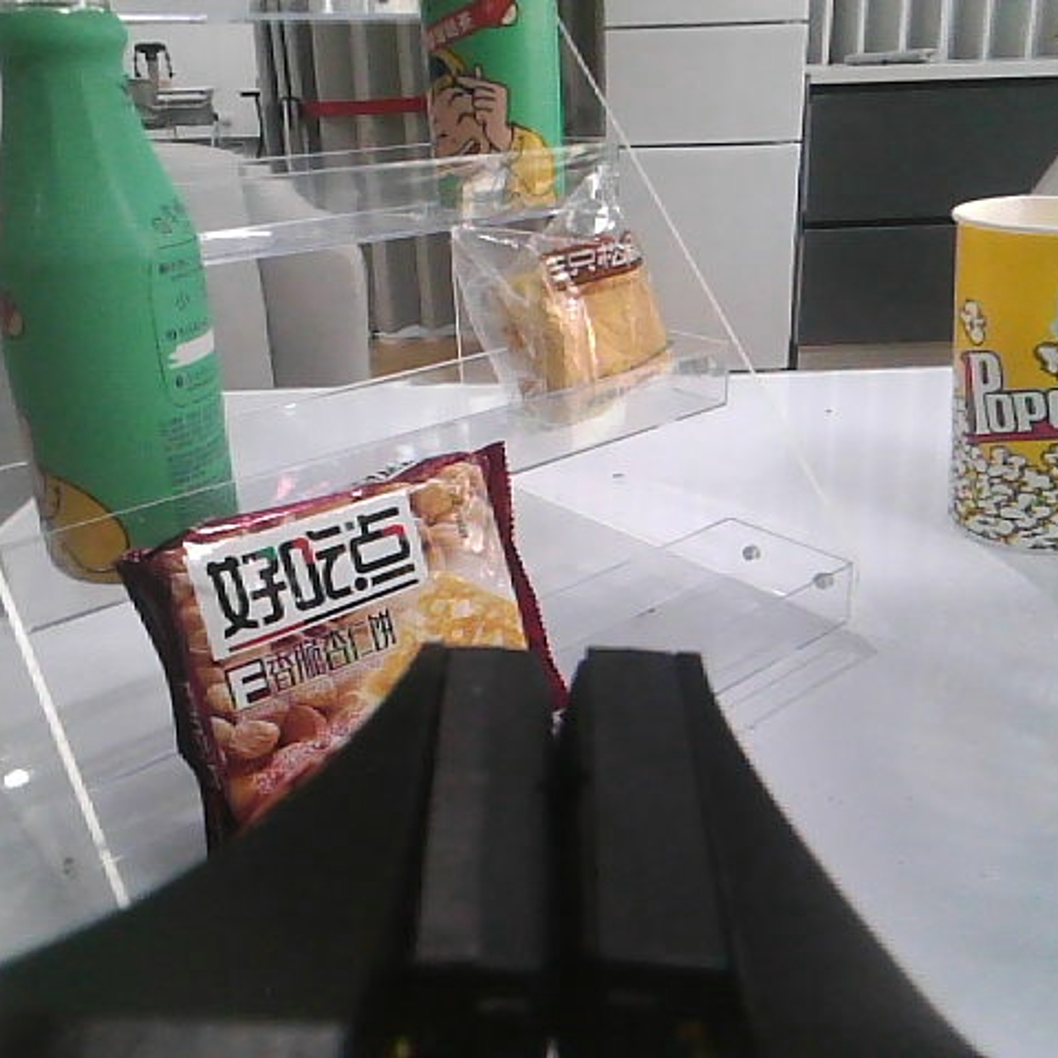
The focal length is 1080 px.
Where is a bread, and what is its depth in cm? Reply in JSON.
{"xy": [571, 320], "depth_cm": 48.2}
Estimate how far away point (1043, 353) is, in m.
0.548
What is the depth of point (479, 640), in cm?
39.1
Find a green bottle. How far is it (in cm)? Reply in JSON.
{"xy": [100, 289], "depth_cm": 33.3}
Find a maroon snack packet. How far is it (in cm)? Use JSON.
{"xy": [329, 640], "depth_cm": 35.4}
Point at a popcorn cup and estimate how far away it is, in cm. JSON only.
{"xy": [1045, 364], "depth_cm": 55.0}
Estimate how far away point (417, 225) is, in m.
0.481
